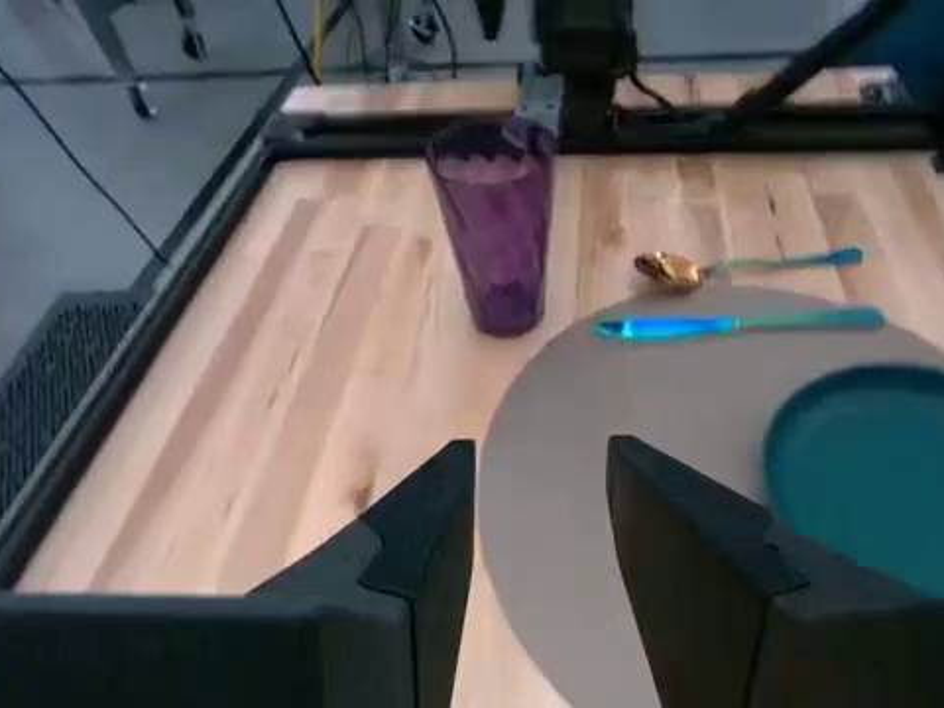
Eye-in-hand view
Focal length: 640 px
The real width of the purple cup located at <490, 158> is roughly 72 mm.
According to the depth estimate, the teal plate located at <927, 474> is 408 mm from the camera.
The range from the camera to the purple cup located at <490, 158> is 466 mm.
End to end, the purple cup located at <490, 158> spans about 164 mm.
